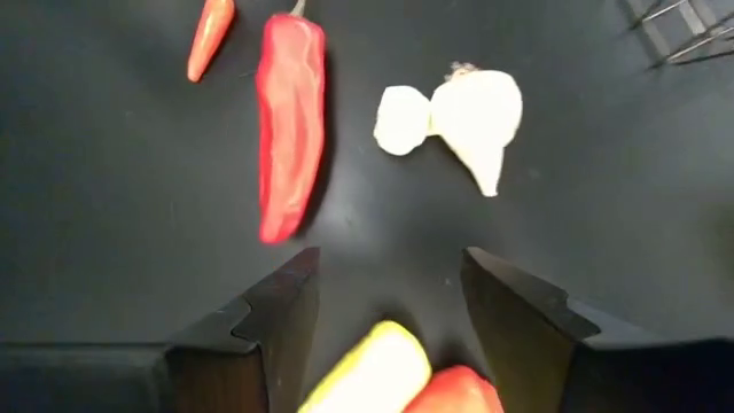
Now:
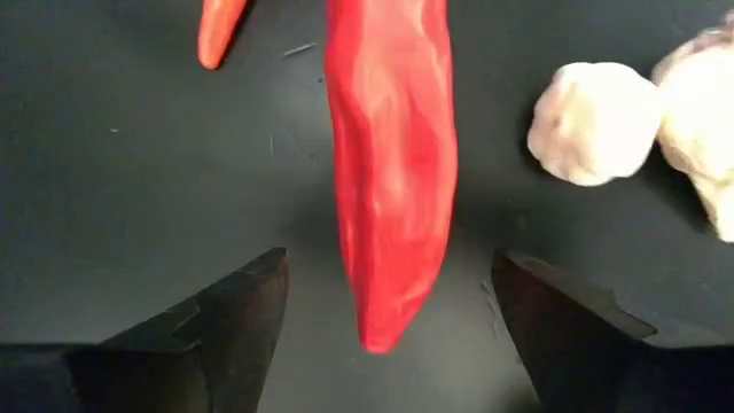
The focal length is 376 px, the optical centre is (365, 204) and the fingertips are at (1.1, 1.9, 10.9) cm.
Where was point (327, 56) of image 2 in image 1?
[256, 74]
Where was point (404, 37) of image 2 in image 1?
[295, 64]
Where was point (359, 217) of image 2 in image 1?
[267, 164]
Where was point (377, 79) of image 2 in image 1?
[279, 87]
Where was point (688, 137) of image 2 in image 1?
[441, 126]
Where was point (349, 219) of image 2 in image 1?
[262, 168]
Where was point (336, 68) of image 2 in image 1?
[259, 80]
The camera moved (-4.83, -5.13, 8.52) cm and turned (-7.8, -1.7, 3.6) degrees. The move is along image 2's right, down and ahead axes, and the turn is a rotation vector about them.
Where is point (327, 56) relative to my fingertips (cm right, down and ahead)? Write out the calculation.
Match in image 1: (256, 74)
Lens distortion: small
Corrected for the turn = (256, 74) rotated by (7.8, 1.7, -3.6) degrees = (252, 22)
Shift in x = 252 − 327 = -75 px
Pixels from centre = 252 − 365 = -113 px
Depth = (focal length × move right − pixels from centre × move ahead) ÷ shift = (376 × (-4.83) − (-113) × 8.52) ÷ (-75) = (-1816.08 − (-962.76)) ÷ (-75) = -853.32 ÷ (-75) = 11.4 cm
Right of the camera = (x − centre x) × depth ÷ focal length = (327 − 365) × 11.4 ÷ 376 = -1.2 cm
Down from the camera = (y − centre y) × depth ÷ focal length = (56 − 204) × 11.4 ÷ 376 = -4.5 cm
From the fingertips = (right, down, depth) − fingertips = (-1.2, -4.5, 11.4) − (1.1, 1.9, 10.9) = (-2.3, -6.4, 0.5) cm
Would the fingertips close on that exact spot? no
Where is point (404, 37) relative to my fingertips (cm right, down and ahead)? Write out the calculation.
Match in image 1: (295, 64)
Lens distortion: small
Corrected for the turn = (295, 64) rotated by (7.8, 1.7, -3.6) degrees = (292, 8)
Shift in x = 292 − 404 = -112 px
Pixels from centre = 292 − 365 = -73 px
Depth = (focal length × move right − pixels from centre × move ahead) ÷ shift = (376 × (-4.83) − (-73) × 8.52) ÷ (-112) = (-1816.08 − (-621.96)) ÷ (-112) = -1194.12 ÷ (-112) = 10.7 cm
Right of the camera = (x − centre x) × depth ÷ focal length = (404 − 365) × 10.7 ÷ 376 = 1.1 cm
Down from the camera = (y − centre y) × depth ÷ focal length = (37 − 204) × 10.7 ÷ 376 = -4.8 cm
From the fingertips = (right, down, depth) − fingertips = (1.1, -4.8, 10.7) − (1.1, 1.9, 10.9) = (0.0, -6.7, -0.2) cm
Would the fingertips close on that exact spot? no
